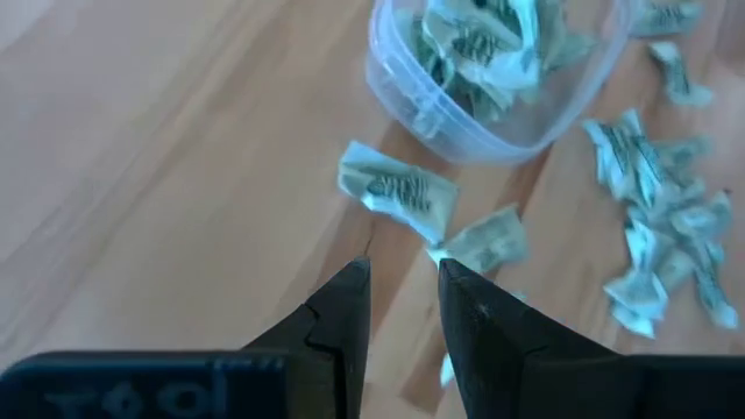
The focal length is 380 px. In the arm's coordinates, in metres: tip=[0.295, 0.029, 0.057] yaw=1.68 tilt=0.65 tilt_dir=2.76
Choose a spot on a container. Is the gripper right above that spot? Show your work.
Container: at (537, 129)
Spot straight below the gripper: (352, 284)
Error right in the picture ≈ 0.106 m
Error up in the picture ≈ 0.087 m
Picture right, in the arm's axes = (cos(yaw), sin(yaw)) = (cos(1.68), sin(1.68)) = (-0.109, 0.994)
Picture up, in the arm's axes = (-sin(yaw), cos(yaw)) = (-0.994, -0.109)
Move = error right × picture right + error up × picture up = 0.106 × (-0.109, 0.994) + 0.087 × (-0.994, -0.109) = (-0.098, 0.096) m
Target = tip + move = (0.295, 0.029) + (-0.098, 0.096) = (0.197, 0.125) m
Distance to move = √((-0.098)² + 0.096²) = 0.137 m
Lined up (within 0.02 m)? 0.137 ≥ 0.02, so no
